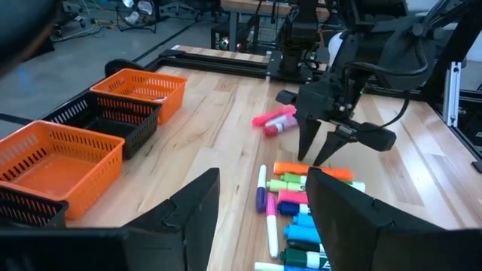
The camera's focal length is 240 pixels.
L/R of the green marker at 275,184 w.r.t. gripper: right
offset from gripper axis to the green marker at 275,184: 3.6 cm right and 12.7 cm down
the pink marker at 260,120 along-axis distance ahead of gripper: 38.1 cm
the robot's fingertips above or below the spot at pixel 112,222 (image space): above
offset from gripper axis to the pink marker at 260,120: 2.4 cm right and 8.0 cm down
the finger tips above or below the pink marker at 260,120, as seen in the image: below
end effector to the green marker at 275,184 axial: 20.9 cm
